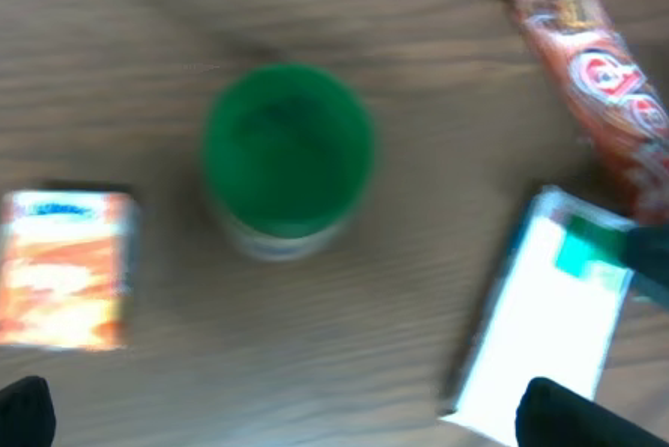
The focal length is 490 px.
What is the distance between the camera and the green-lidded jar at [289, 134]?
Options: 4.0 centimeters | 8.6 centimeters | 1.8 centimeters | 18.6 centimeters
18.6 centimeters
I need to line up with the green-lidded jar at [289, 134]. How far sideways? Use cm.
Right: 0.3 centimeters.
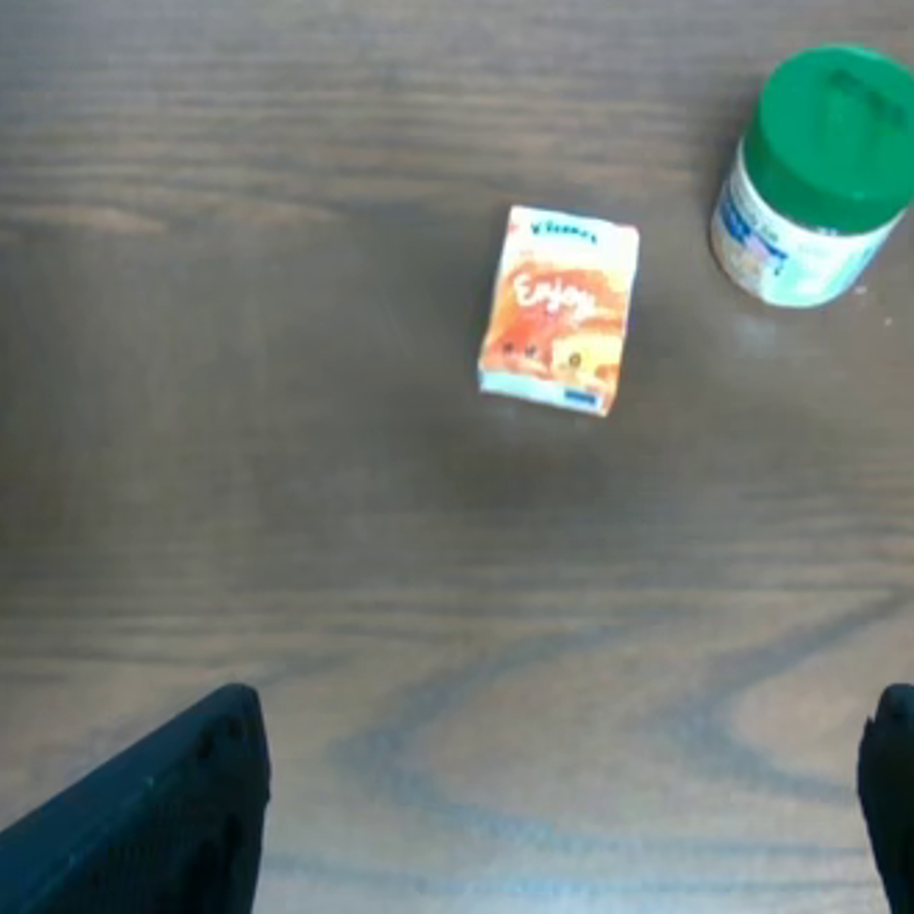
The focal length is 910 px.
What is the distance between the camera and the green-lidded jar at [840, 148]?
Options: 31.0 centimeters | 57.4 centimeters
31.0 centimeters
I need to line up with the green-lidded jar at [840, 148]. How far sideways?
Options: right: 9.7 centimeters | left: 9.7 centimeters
right: 9.7 centimeters
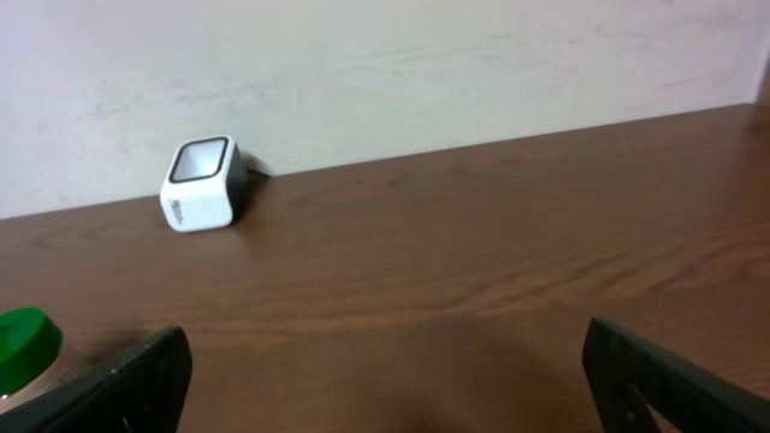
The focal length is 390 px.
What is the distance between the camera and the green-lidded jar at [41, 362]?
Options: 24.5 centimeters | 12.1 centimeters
24.5 centimeters
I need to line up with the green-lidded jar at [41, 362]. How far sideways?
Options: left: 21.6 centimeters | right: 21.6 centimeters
left: 21.6 centimeters
